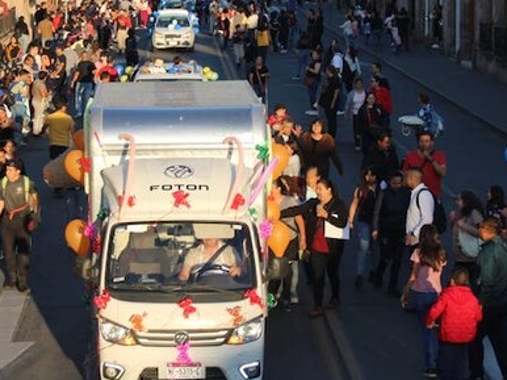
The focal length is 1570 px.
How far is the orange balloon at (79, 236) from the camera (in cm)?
1471.1
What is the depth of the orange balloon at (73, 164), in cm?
1660.9
